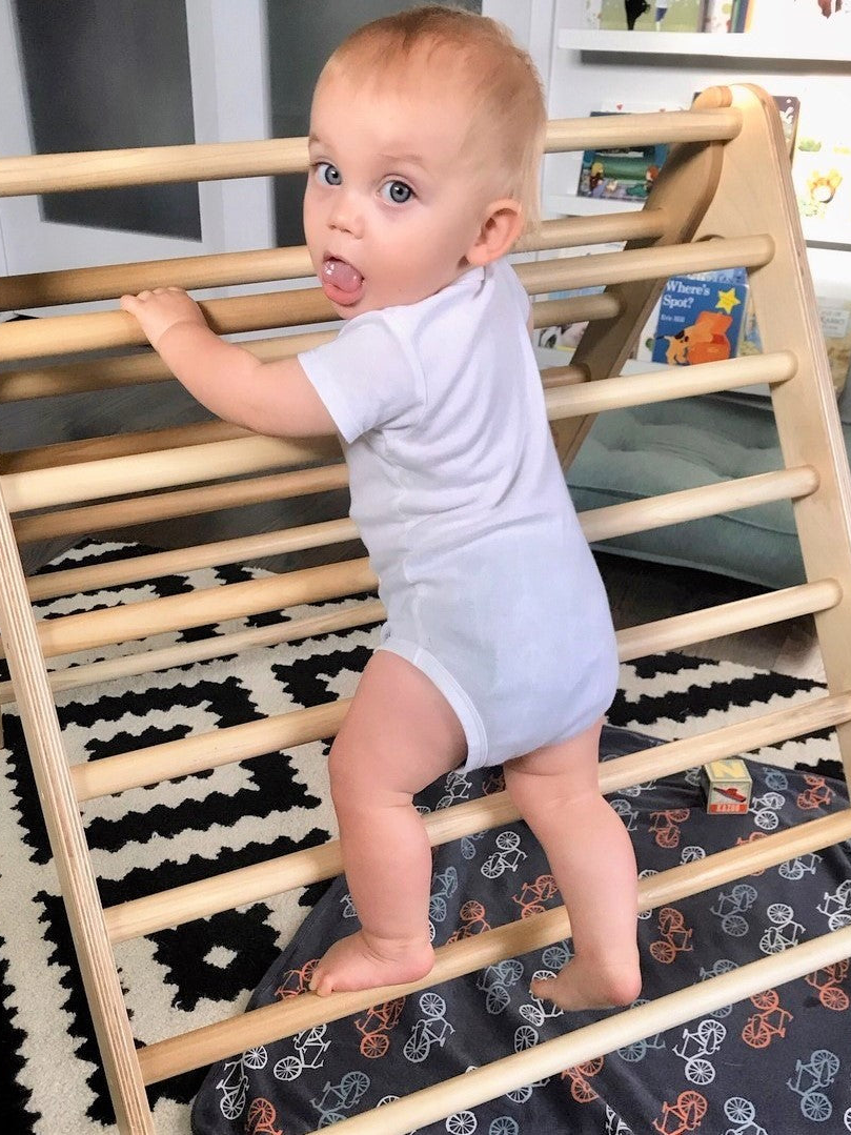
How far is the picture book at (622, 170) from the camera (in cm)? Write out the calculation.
Opposite edges: (581, 162), (665, 162)
Physical size ≈ 20.4 cm
Size in pixels = 665 - 581 = 84 px
Focal length ≈ 1140 px
Depth = focal length · physical size / size in pixels = 1140 · 20.4 / 84 = 276.9 cm
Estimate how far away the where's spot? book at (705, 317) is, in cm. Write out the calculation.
Opposite edges: (700, 274), (700, 364)
Physical size ≈ 21.7 cm
Size in pixels = 364 - 274 = 90 px
Depth = focal length · physical size / size in pixels = 1140 · 21.7 / 90 = 274.9 cm
